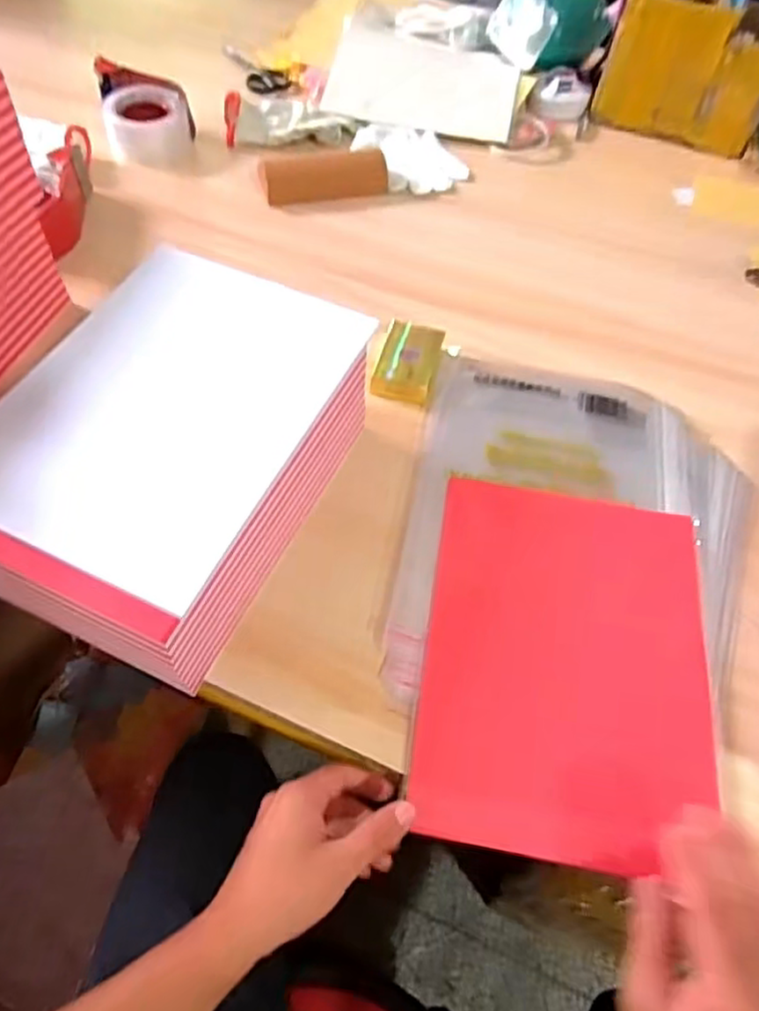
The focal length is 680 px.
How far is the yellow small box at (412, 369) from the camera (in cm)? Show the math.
Opposite edges: (419, 325), (397, 401)
Physical span ~ 7.8 cm
Span in the image = sqrt((419 - 397)**2 + (401 - 325)**2) = 79 px
Distance = focal length * physical span / span in the image = 680 * 7.8 / 79 = 67.1 cm
